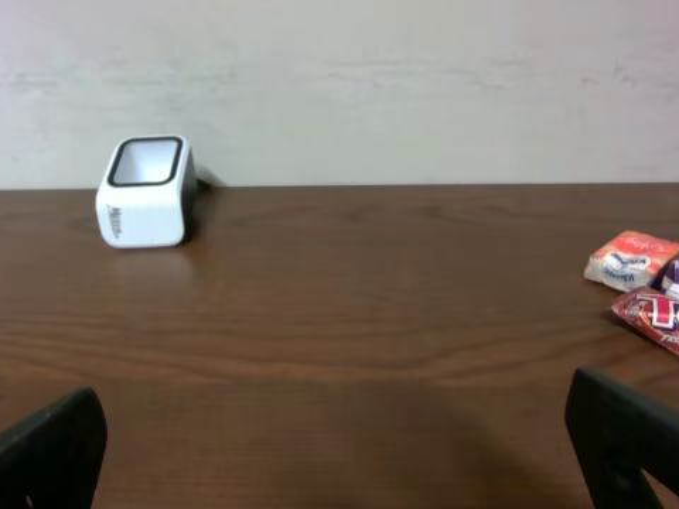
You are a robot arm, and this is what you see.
depth to pixel <272, 317>	0.383 m
pixel <239, 242> distance from viewpoint	0.492 m
pixel <434, 177> distance to camera	0.606 m
far object pixel <335, 446> vs pixel <259, 163>	Pixel <259, 163>
real distance pixel <272, 317> to pixel <412, 198>	0.272 m
pixel <596, 99> range from camera	0.553 m
3D dist pixel <239, 242> to pixel <259, 163>	0.151 m
